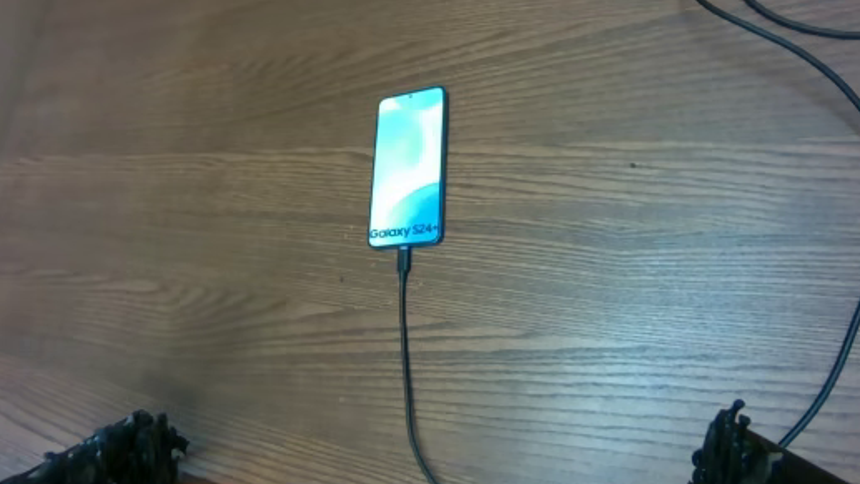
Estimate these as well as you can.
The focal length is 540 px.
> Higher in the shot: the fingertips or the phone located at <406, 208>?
the phone located at <406, 208>
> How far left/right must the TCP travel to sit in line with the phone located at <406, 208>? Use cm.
left: 3
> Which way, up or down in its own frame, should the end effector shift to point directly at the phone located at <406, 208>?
down
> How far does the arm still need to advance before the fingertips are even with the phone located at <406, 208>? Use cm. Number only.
40
